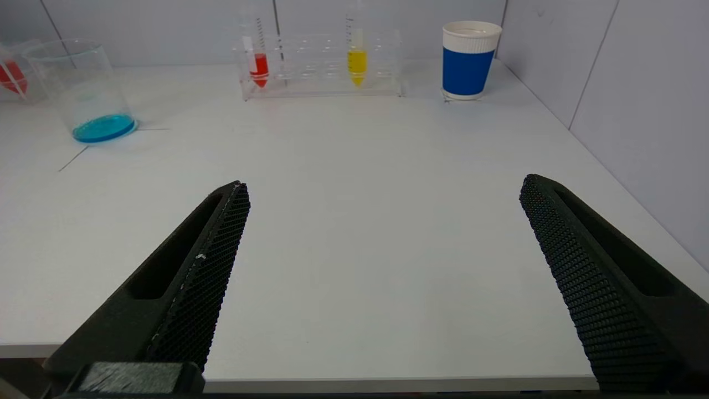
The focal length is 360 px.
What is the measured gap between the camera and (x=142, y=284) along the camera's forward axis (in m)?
0.08

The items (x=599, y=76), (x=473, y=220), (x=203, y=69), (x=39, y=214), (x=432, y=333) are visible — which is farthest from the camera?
(x=203, y=69)

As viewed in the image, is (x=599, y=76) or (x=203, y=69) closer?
(x=599, y=76)

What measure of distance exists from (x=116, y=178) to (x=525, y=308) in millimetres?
415

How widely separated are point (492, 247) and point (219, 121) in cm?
38.6

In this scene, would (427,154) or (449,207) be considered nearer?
(449,207)

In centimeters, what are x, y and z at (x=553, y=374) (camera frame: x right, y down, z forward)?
(11.8, 10.2, 21.5)

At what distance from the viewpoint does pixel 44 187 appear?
1.248 feet

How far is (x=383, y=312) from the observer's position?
25.2 centimetres

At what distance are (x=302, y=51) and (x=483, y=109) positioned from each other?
1.172 feet

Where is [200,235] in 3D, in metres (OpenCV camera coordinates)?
(-0.041, 0.008, 0.095)

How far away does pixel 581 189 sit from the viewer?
35.4 centimetres

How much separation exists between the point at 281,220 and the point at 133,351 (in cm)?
26.8

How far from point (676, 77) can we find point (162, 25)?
2.398 ft

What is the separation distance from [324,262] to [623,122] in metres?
0.32

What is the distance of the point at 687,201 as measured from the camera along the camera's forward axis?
0.28 m

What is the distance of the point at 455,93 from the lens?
0.52m

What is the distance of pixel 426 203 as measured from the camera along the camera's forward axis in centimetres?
34.3

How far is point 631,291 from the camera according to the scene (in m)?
0.07

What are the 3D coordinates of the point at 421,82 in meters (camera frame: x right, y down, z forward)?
(0.104, -0.196, 0.580)

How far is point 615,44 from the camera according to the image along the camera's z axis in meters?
0.36

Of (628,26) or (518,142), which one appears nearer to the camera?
(628,26)

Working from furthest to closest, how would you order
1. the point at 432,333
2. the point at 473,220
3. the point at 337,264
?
the point at 473,220 → the point at 337,264 → the point at 432,333
